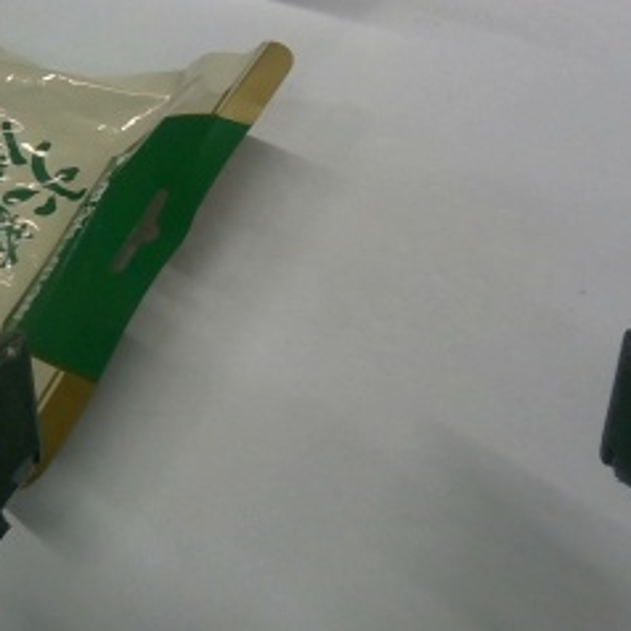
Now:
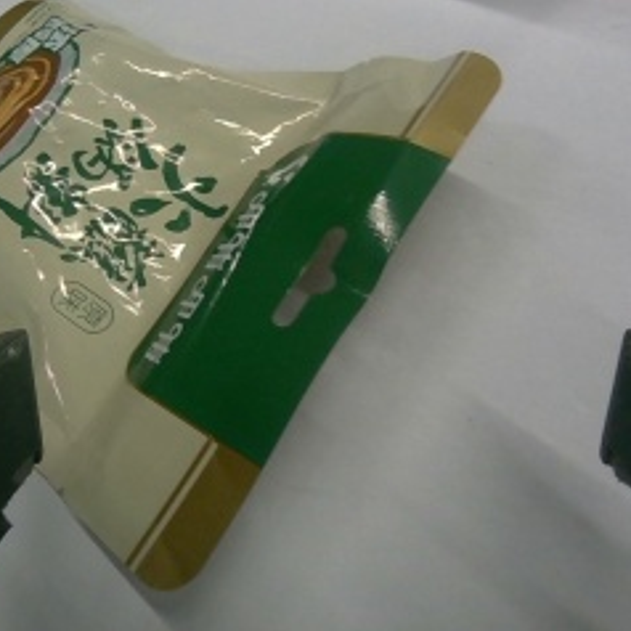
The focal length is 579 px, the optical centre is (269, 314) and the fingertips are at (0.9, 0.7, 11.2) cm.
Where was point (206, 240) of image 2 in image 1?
[67, 218]
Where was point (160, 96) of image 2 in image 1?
[26, 101]
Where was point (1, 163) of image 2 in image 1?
out of view
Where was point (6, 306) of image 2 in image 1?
out of view
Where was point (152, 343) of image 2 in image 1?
[20, 306]
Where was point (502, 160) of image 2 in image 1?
[320, 134]
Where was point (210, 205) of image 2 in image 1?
[73, 190]
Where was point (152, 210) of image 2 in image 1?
[22, 199]
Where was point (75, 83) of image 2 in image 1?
out of view
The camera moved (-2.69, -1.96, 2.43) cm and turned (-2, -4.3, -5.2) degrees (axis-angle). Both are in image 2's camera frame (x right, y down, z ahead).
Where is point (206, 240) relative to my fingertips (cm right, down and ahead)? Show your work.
In image 1: (67, 218)
Lens distortion: small
Corrected for the turn = (67, 218) rotated by (2, 4.3, 5.2) degrees = (124, 184)
Shift in x = 124 - 206 = -82 px
Pixels from centre = 124 - 269 = -145 px
Depth = (focal length * move right - pixels from centre * move ahead) / shift = (579 * (-2.69) - (-145) * 2.43) / (-82) = (-1557.51 - (-352.35)) / (-82) = -1205.16 / (-82) = 14.7 cm
Right of the camera = (x - centre x) * depth / focal length = (206 - 269) * 14.7 / 579 = -1.6 cm
Down from the camera = (y - centre y) * depth / focal length = (240 - 314) * 14.7 / 579 = -1.9 cm
Offset = (right, down, depth) - fingertips = (-1.6, -1.9, 14.7) - (0.9, 0.7, 11.2) = (-2.5, -2.6, 3.5) cm
Would closing now pinch that exact spot? no
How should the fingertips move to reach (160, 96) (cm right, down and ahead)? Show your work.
In image 1: (26, 101)
Lens distortion: small
Corrected for the turn = (26, 101) rotated by (2, 4.3, 5.2) degrees = (93, 65)
Shift in x = 93 - 160 = -67 px
Pixels from centre = 93 - 269 = -176 px
Depth = (focal length * move right - pixels from centre * move ahead) / shift = (579 * (-2.69) - (-176) * 2.43) / (-67) = (-1557.51 - (-427.68)) / (-67) = -1129.83 / (-67) = 16.9 cm
Right of the camera = (x - centre x) * depth / focal length = (160 - 269) * 16.9 / 579 = -3.2 cm
Down from the camera = (y - centre y) * depth / focal length = (96 - 314) * 16.9 / 579 = -6.4 cm
Offset = (right, down, depth) - fingertips = (-3.2, -6.4, 16.9) - (0.9, 0.7, 11.2) = (-4.1, -7.1, 5.7) cm
Would closing now pinch that exact spot? no
